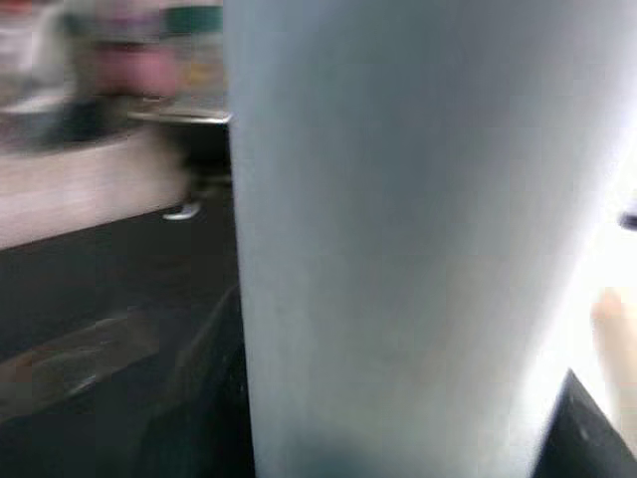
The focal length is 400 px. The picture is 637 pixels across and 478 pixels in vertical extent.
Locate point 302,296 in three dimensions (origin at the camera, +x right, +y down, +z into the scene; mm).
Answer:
(-3, 9, 59)

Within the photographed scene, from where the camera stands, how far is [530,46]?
0.144 feet

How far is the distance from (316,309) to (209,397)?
2.1 cm

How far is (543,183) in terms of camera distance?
0.050m

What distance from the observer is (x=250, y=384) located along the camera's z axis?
0.212 ft

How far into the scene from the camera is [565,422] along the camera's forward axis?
2.50 inches

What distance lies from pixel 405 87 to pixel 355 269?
24mm

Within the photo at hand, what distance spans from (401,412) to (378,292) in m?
0.020

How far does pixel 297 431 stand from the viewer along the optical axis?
61 mm

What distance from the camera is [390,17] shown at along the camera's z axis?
43 mm

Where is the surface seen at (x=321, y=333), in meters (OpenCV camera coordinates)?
(0.000, 0.014, 0.059)

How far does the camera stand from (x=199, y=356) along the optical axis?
64mm

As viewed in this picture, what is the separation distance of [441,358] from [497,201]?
0.078 ft

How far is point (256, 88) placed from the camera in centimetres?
5.3
